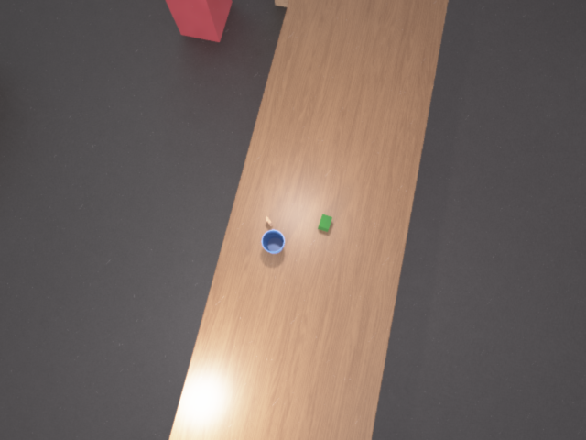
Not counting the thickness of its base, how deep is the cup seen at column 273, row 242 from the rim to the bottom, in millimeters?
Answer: 85 mm.
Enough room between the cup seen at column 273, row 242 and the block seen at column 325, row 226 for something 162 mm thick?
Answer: No.
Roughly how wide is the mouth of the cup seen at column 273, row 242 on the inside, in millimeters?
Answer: 59 mm.
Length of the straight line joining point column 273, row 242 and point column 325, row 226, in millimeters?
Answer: 166 mm.
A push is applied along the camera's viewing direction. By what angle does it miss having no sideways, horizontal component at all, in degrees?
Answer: 11°.
